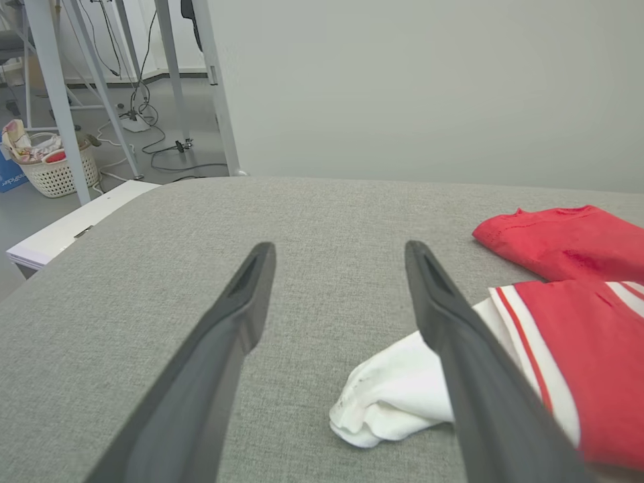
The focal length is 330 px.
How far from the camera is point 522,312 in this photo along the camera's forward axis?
0.189 meters

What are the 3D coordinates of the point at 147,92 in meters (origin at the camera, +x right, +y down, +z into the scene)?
(-1.101, -0.938, 2.015)

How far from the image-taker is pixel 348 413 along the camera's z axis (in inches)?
6.65

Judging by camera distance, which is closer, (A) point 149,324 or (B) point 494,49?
(A) point 149,324

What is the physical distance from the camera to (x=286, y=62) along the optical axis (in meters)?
0.563

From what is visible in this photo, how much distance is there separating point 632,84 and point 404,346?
59.1 cm

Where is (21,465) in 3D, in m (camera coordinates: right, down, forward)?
(-0.161, 0.121, 0.170)

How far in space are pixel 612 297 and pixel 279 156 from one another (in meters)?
0.596

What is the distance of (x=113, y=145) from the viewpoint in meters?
1.577

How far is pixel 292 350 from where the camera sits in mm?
213

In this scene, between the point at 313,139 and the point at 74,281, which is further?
the point at 313,139

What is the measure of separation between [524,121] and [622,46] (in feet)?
0.517

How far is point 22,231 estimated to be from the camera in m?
1.021

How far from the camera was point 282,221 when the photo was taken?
332mm

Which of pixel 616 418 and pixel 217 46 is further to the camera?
pixel 217 46

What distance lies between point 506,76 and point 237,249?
50.0cm

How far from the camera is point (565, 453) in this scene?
0.164 feet

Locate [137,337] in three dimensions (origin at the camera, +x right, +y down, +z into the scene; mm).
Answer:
(-129, 67, 231)

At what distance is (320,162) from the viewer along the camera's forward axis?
667 mm

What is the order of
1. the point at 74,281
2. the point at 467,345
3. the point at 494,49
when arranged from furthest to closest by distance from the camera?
the point at 494,49
the point at 74,281
the point at 467,345

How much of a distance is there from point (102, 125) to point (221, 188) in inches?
75.05

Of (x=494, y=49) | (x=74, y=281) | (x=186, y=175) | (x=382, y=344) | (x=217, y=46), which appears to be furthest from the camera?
(x=186, y=175)

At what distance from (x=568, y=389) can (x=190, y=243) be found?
300 mm
